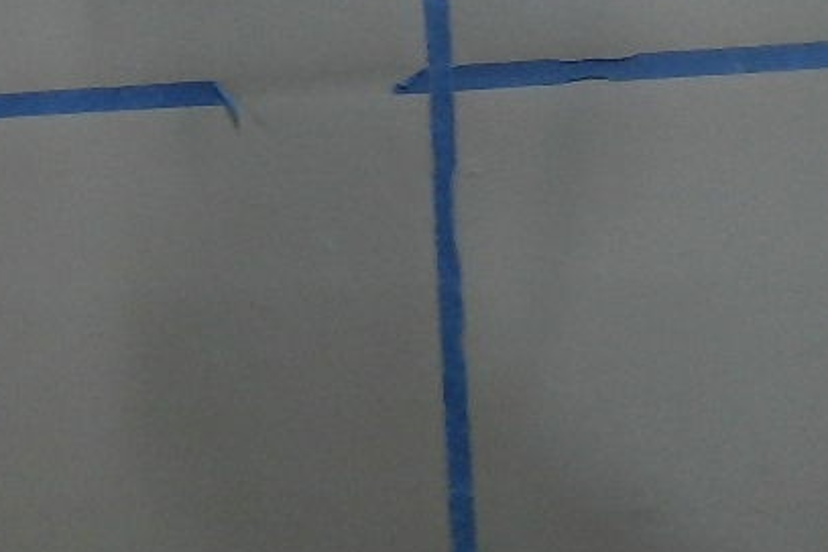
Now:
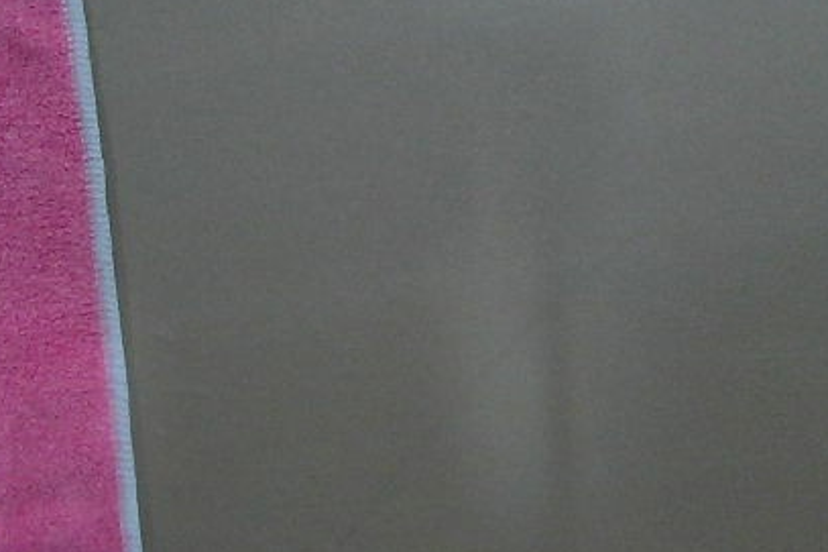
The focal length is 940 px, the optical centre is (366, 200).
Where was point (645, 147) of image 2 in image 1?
[141, 411]
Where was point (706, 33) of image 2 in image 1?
[193, 331]
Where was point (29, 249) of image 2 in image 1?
out of view
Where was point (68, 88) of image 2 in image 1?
out of view
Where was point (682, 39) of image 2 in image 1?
[175, 333]
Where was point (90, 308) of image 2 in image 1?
out of view
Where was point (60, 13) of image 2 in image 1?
out of view
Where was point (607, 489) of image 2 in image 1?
out of view
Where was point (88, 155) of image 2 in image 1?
out of view
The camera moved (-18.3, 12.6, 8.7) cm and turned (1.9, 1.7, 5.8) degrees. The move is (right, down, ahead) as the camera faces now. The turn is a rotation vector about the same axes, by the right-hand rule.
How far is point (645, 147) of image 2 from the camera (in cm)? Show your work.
Same point in image 1: (141, 411)
Lens distortion: small
Corrected for the turn = (141, 411) rotated by (-1.9, -1.7, -5.8) degrees = (134, 469)
Disparity in x = 134 - 645 = -511 px
Pixels from centre = 134 - 366 = -232 px
Depth = (focal length · move right - pixels from centre · move ahead) / disparity = (940 · (-18.3) - (-232) · 8.7) / (-511) = (-17202 - (-2018.4)) / (-511) = -15183.6 / (-511) = 29.7 cm
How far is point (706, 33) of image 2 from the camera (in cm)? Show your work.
Same point in image 1: (193, 331)
Lens distortion: small
Corrected for the turn = (193, 331) rotated by (-1.9, -1.7, -5.8) degrees = (179, 382)
Disparity in x = 179 - 706 = -527 px
Pixels from centre = 179 - 366 = -187 px
Depth = (focal length · move right - pixels from centre · move ahead) / disparity = (940 · (-18.3) - (-187) · 8.7) / (-527) = (-17202 - (-1626.9)) / (-527) = -15575.1 / (-527) = 29.6 cm
